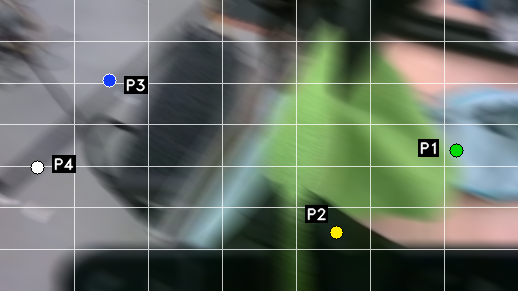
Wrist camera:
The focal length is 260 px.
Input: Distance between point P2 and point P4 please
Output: 62.2 inches
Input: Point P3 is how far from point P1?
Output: 69.2 inches
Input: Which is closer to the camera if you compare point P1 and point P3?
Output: point P1
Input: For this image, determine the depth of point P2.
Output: 2.5 inches
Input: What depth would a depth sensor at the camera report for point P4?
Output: 48.1 inches
